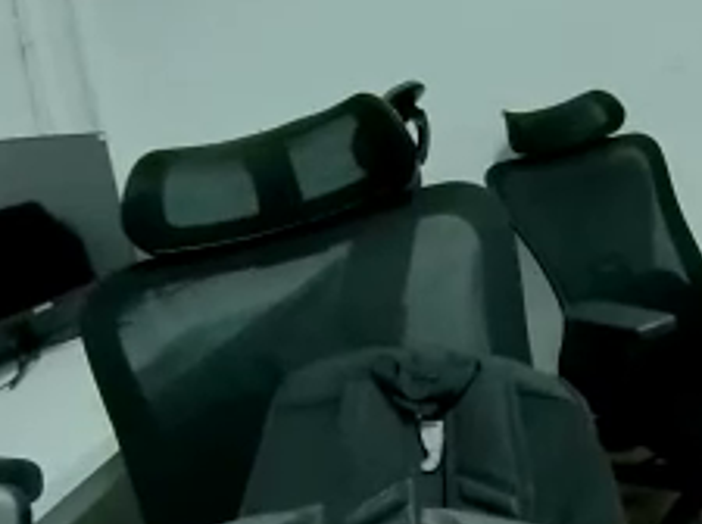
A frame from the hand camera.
how long the headrest seen at (351, 157) is?

38.0cm

How far into the scene is the headrest seen at (351, 157), counting from the camera?

61.3cm

